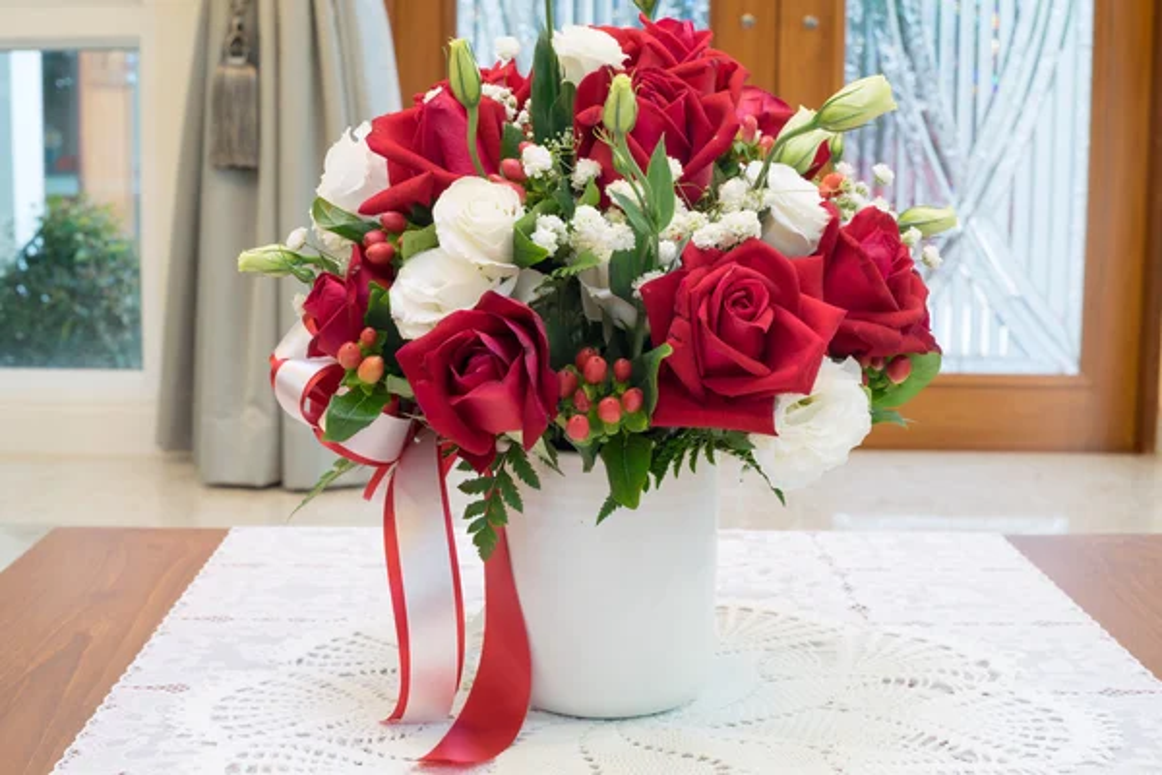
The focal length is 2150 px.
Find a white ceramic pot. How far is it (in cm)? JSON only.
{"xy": [616, 591], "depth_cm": 128.9}
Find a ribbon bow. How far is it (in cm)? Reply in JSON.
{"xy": [423, 572], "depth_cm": 131.5}
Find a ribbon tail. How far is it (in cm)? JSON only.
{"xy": [423, 584], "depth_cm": 131.5}
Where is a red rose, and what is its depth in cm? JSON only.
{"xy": [734, 340], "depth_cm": 116.5}
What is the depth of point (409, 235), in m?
1.23
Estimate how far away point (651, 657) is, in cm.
130.3
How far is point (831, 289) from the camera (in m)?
1.23
